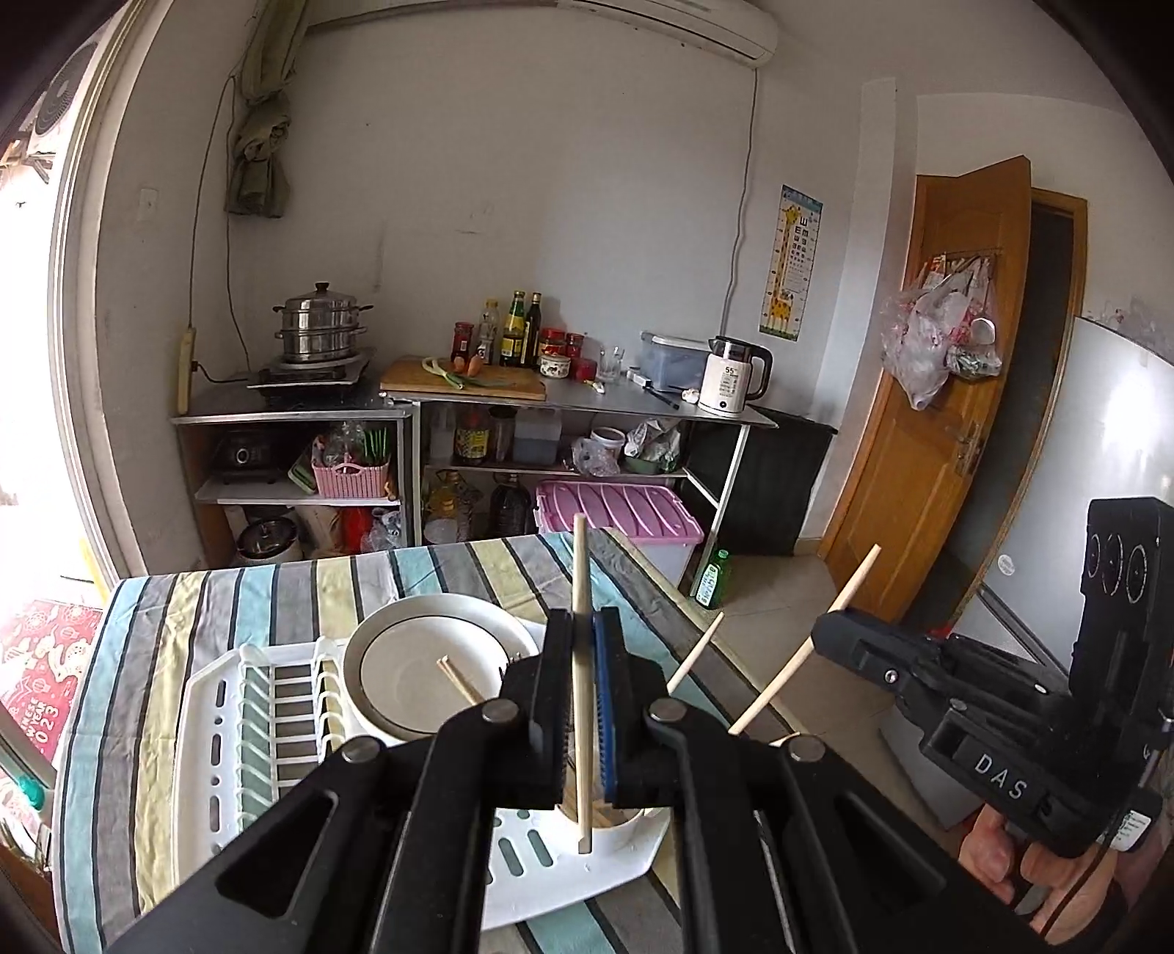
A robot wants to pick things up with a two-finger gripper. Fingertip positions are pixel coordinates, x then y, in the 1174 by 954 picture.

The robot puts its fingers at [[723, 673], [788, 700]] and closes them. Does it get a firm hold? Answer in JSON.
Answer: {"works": false, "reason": "misses"}

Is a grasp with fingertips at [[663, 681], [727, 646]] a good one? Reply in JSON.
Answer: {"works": true}

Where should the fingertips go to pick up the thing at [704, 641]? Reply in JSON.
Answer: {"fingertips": [[681, 652], [713, 671]]}

